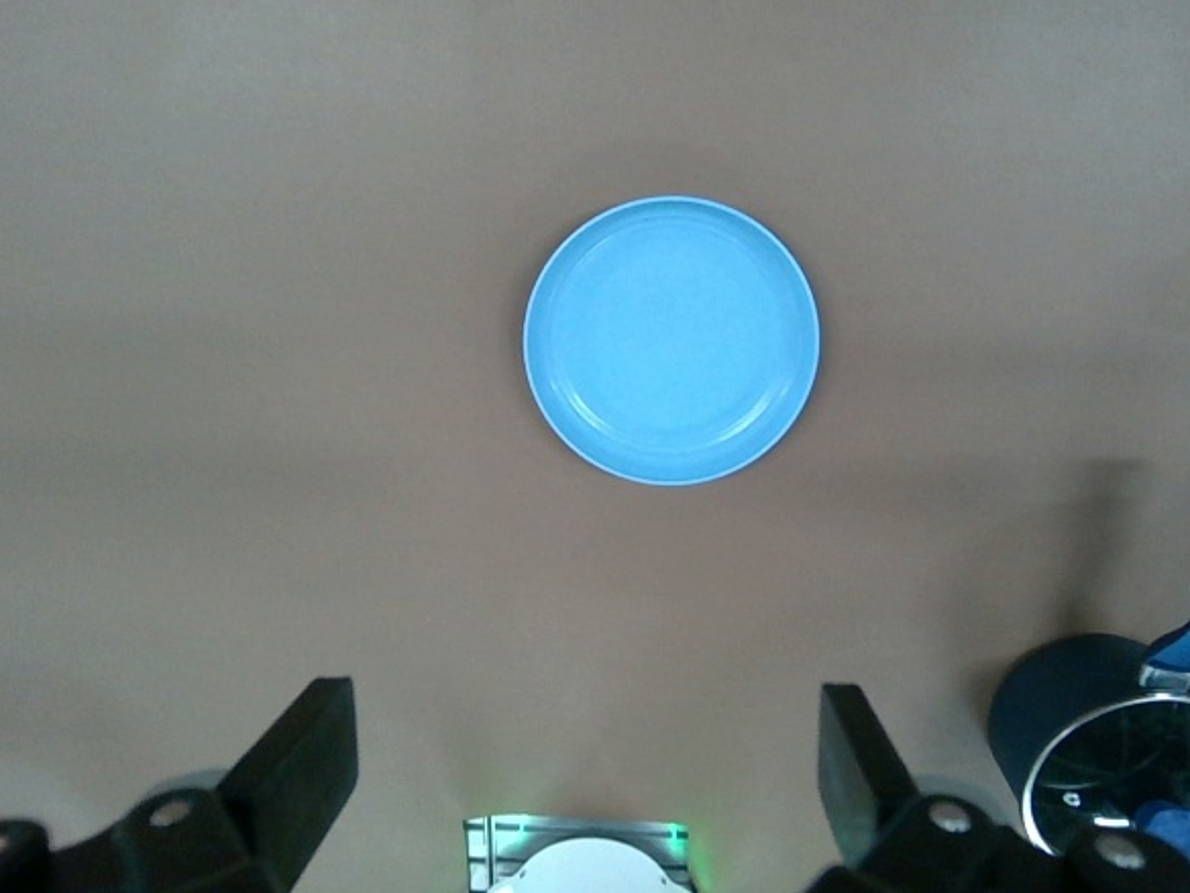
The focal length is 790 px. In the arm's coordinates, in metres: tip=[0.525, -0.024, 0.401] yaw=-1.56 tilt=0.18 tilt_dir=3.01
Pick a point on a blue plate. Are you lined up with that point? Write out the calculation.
Blue plate: pixel (671, 325)
Where the gripper would land: (639, 336)
Gap right in the image ~ 0.022 m
Gap up in the image ~ 0.007 m
Image right, in the arm's axes = (cos(yaw), sin(yaw)) = (cos(-1.56), sin(-1.56)) = (0.011, -1.000)
Image up, in the arm's axes = (-sin(yaw), cos(yaw)) = (1.000, 0.011)
Move = gap right * image right + gap up * image up = 0.022 * (0.011, -1.000) + 0.007 * (1.000, 0.011) = (0.007, -0.022) m
New position = tip + move = (0.525, -0.024) + (0.007, -0.022) = (0.532, -0.046) m
Length of the move = sqrt(0.007**2 + (-0.022)**2) = 0.023 m
Lined up (within 0.02 m)? 0.023 >= 0.02, so no
